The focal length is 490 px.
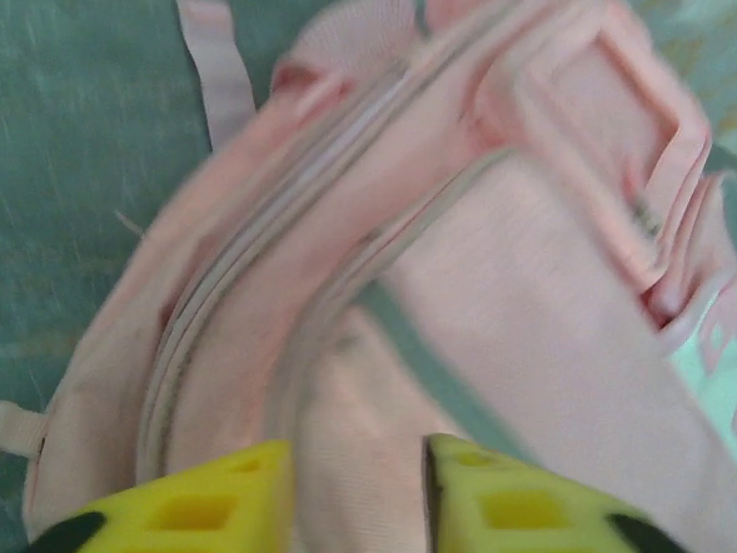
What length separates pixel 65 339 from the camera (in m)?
0.18

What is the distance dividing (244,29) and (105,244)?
0.446 ft

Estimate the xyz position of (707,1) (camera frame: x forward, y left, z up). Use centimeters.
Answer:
(39.7, -26.7, 21.7)

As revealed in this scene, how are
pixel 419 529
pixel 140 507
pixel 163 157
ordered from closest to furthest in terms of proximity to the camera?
pixel 140 507 → pixel 419 529 → pixel 163 157

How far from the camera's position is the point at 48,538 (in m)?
0.06

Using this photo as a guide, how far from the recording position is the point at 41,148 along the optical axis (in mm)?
186

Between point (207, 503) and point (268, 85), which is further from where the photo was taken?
point (268, 85)

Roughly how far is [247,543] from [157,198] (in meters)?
0.18

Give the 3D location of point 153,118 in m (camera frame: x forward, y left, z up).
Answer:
(0.214, 0.095, 0.070)

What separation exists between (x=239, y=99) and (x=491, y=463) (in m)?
0.22

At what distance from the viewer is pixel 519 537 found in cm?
6.1

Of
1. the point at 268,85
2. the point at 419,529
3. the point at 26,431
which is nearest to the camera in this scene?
the point at 419,529

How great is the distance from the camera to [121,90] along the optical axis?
209mm

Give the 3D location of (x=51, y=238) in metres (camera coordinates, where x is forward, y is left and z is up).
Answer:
(0.181, 0.120, 0.014)

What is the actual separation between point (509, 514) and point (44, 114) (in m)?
0.21

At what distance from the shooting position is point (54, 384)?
17.1cm

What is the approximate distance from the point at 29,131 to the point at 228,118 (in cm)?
8.3

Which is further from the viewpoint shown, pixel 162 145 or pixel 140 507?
pixel 162 145

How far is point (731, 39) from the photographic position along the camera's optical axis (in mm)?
432

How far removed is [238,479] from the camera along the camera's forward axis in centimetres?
7.4

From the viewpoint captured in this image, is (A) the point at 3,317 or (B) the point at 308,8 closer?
(A) the point at 3,317

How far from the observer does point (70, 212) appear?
18.7cm

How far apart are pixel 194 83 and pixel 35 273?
112 mm
